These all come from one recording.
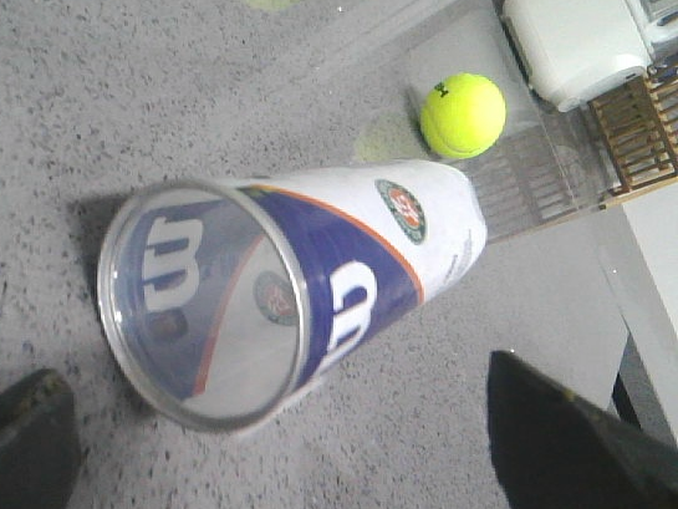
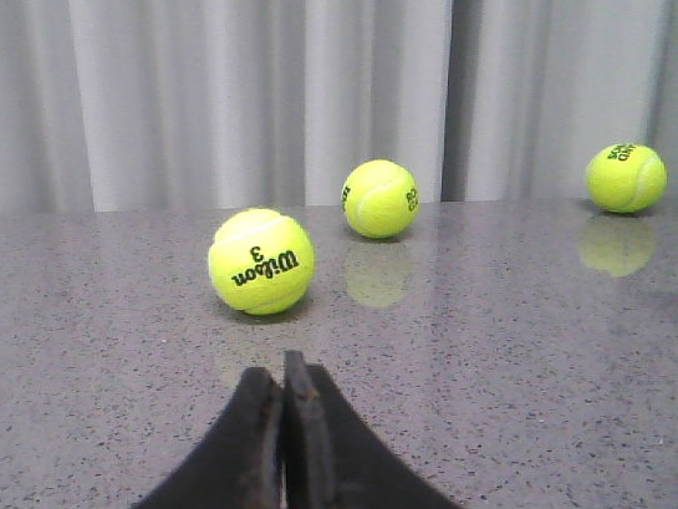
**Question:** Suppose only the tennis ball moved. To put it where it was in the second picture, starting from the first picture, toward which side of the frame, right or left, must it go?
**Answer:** left

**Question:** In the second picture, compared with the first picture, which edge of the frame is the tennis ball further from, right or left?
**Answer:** right

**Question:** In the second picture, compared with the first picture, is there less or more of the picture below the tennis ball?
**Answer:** less

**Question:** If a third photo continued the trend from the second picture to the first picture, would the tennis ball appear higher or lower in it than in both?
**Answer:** higher

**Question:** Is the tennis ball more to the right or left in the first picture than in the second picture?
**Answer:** right

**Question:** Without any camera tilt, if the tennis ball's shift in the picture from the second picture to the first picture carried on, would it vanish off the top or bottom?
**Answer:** top

